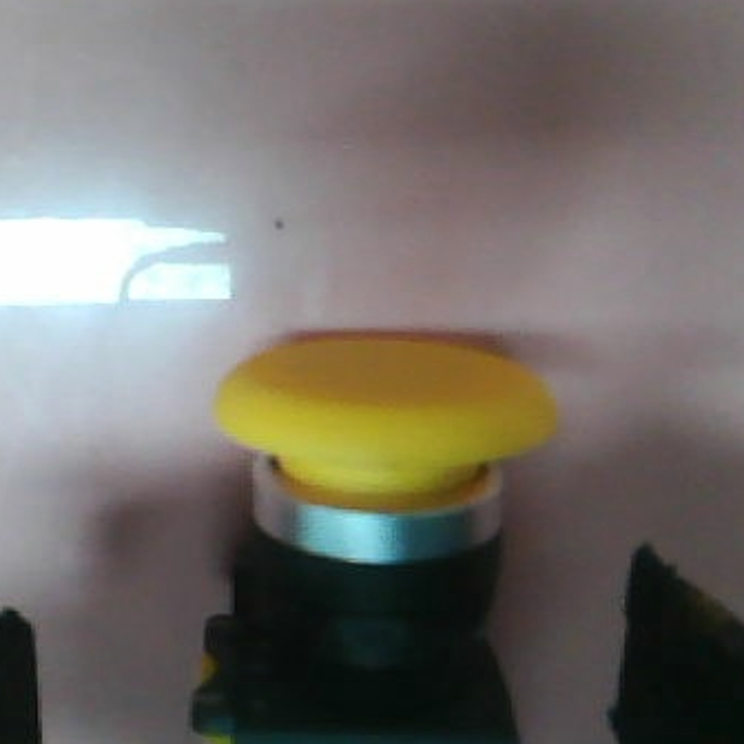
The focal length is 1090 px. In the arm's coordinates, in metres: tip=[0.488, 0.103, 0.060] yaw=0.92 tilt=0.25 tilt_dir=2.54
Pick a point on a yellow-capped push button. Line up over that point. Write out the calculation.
Yellow-capped push button: at (375, 421)
Going straight down, the gripper lands at: (329, 664)
Gap right in the image ≈ 0.006 m
Gap up in the image ≈ 0.027 m
Image right, in the arm's axes = (cos(yaw), sin(yaw)) = (cos(0.92), sin(0.92)) = (0.606, 0.796)
Image up, in the arm's axes = (-sin(yaw), cos(yaw)) = (-0.796, 0.606)
Move = gap right · image right + gap up · image up = 0.006 · (0.606, 0.796) + 0.027 · (-0.796, 0.606) = (-0.018, 0.021) m
Goal = tip + move = (0.488, 0.103) + (-0.018, 0.021) = (0.470, 0.124) m
Length of the move = √((-0.018)² + 0.021²) = 0.028 m
Lined up to begin with (within 0.02 m)? 0.028 ≥ 0.02, so no
